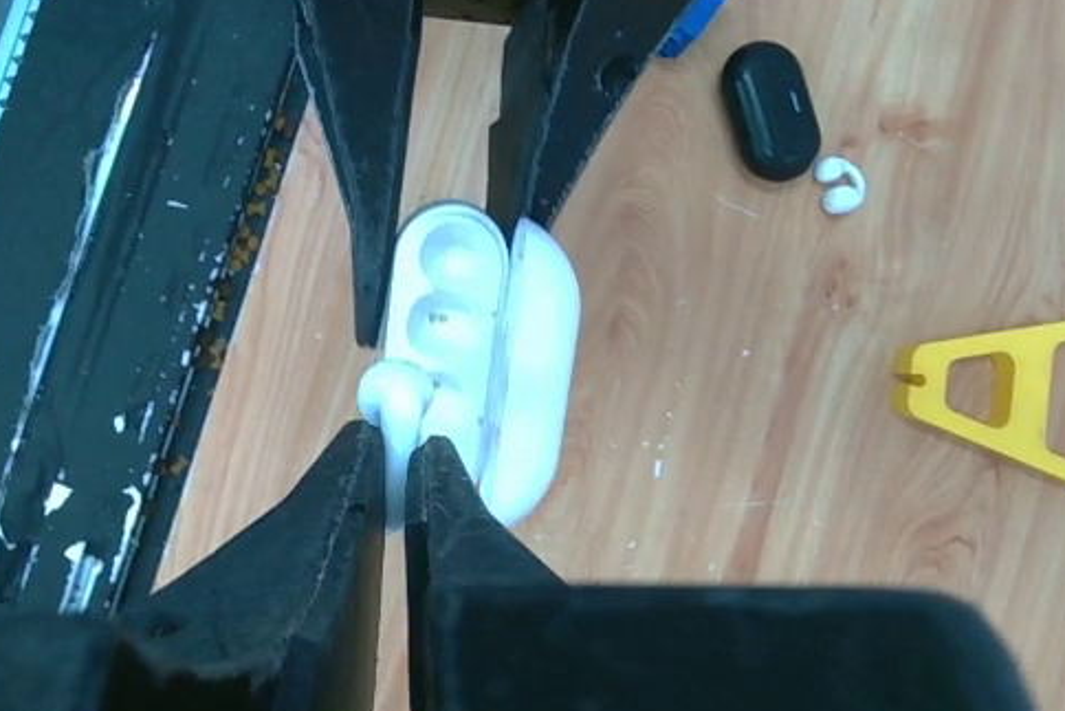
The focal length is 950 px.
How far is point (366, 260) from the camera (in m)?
0.200
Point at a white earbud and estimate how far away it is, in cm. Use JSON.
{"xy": [837, 172], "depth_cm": 45.5}
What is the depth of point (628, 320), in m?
0.453
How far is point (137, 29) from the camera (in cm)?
43.8
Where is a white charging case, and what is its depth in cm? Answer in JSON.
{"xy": [467, 381], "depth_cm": 18.7}
